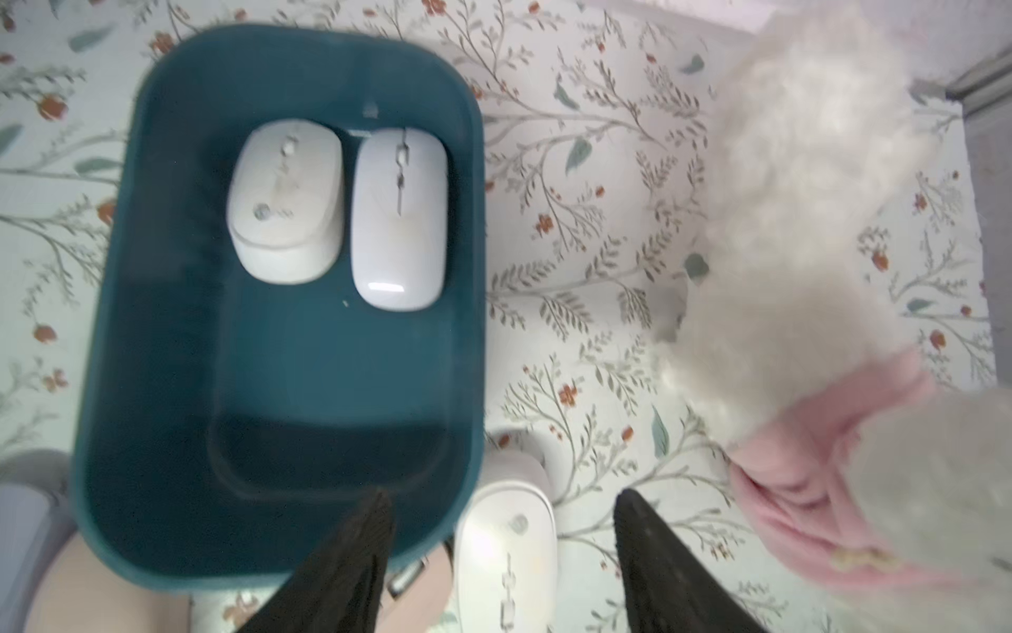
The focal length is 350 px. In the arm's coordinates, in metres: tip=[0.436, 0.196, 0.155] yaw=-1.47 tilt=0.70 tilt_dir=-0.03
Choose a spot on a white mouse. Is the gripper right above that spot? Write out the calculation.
White mouse: at (398, 194)
Going straight down, the gripper lands at: (485, 463)
Error right in the image ~ -0.056 m
Error up in the image ~ 0.142 m
Image right, in the arm's axes = (cos(yaw), sin(yaw)) = (cos(-1.47), sin(-1.47)) = (0.101, -0.995)
Image up, in the arm's axes = (-sin(yaw), cos(yaw)) = (0.995, 0.101)
Move = error right * image right + error up * image up = -0.056 * (0.101, -0.995) + 0.142 * (0.995, 0.101) = (0.136, 0.070) m
Goal = tip + move = (0.436, 0.196) + (0.136, 0.070) = (0.572, 0.266) m
Length of the move = sqrt(0.136**2 + 0.070**2) = 0.153 m
Lined up (within 0.02 m)? 0.153 >= 0.02, so no
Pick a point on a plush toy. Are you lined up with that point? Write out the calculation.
Plush toy: at (873, 458)
Going straight down, the gripper lands at: (485, 463)
Error right in the image ~ 0.133 m
Error up in the image ~ 0.010 m
Image right, in the arm's axes = (cos(yaw), sin(yaw)) = (cos(-1.47), sin(-1.47)) = (0.101, -0.995)
Image up, in the arm's axes = (-sin(yaw), cos(yaw)) = (0.995, 0.101)
Move = error right * image right + error up * image up = 0.133 * (0.101, -0.995) + 0.010 * (0.995, 0.101) = (0.023, -0.131) m
Goal = tip + move = (0.436, 0.196) + (0.023, -0.131) = (0.459, 0.065) m
Length of the move = sqrt(0.023**2 + (-0.131)**2) = 0.133 m
Lined up (within 0.02 m)? 0.133 >= 0.02, so no
